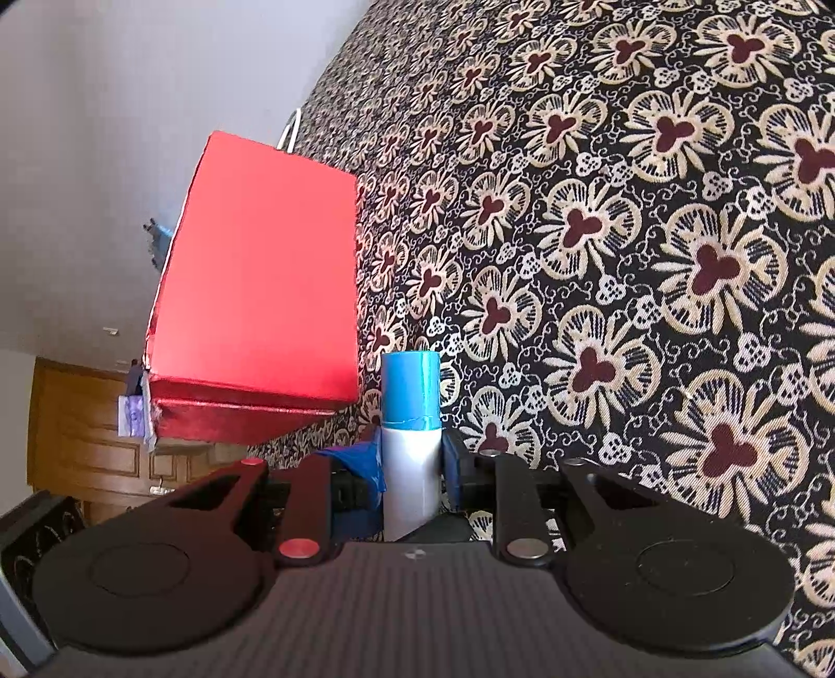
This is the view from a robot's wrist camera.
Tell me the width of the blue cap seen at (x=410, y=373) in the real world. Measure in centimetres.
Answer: Approximately 1.9 cm.
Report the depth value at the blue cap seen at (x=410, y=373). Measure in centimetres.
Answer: Around 12.9 cm.
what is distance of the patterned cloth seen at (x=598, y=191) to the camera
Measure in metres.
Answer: 0.119 m, roughly.
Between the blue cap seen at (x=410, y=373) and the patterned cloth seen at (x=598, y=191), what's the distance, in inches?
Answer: Looks like 3.6 in.
